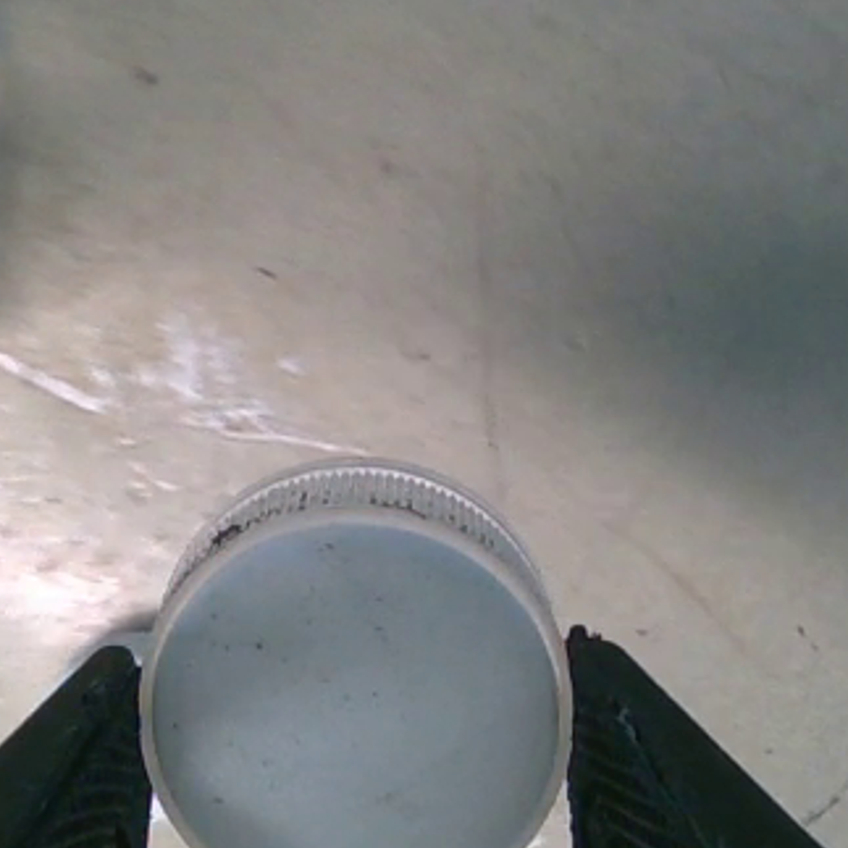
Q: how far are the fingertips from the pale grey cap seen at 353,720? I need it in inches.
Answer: 0.2 in
